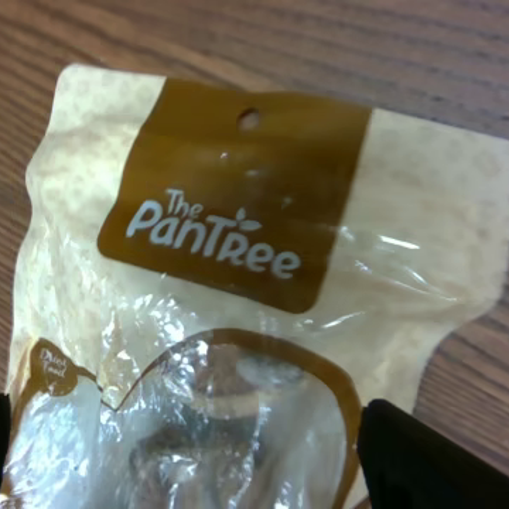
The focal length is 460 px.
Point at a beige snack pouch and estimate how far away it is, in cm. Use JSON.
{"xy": [265, 252], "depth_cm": 14.5}
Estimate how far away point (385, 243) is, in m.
0.141
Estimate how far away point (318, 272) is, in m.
0.143
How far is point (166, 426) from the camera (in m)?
0.146
